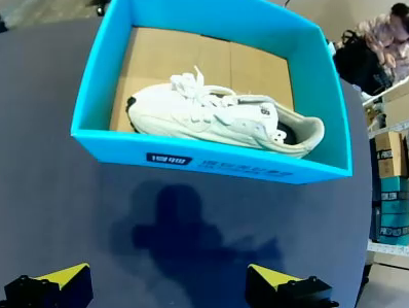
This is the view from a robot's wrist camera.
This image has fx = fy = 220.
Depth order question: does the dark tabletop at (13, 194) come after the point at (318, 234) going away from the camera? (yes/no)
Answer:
No.
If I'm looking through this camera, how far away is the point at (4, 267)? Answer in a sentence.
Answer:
It's roughly 22.2 cm from the lens.
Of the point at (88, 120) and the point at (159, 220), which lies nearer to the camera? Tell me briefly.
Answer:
The point at (88, 120).
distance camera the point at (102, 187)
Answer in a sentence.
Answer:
It's about 30.9 cm away.
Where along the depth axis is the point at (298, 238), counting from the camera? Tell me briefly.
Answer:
Maybe 38.0 cm.
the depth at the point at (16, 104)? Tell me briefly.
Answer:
Roughly 29.6 cm.
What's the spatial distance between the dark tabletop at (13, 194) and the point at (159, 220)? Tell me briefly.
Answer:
Somewhere around 27.1 cm.
